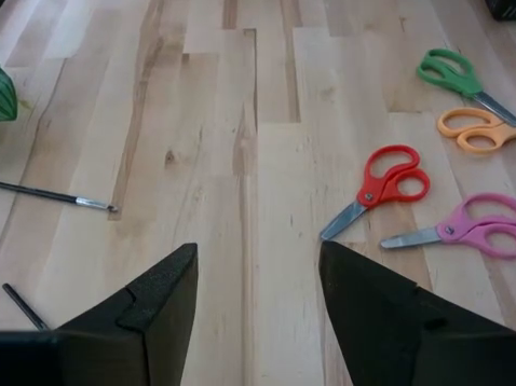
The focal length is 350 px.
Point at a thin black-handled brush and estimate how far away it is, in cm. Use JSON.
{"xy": [78, 201], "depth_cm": 31.3}
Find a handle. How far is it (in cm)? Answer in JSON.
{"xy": [459, 82], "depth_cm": 35.0}
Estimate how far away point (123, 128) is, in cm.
35.6
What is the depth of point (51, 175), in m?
0.33
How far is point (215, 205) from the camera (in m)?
0.30
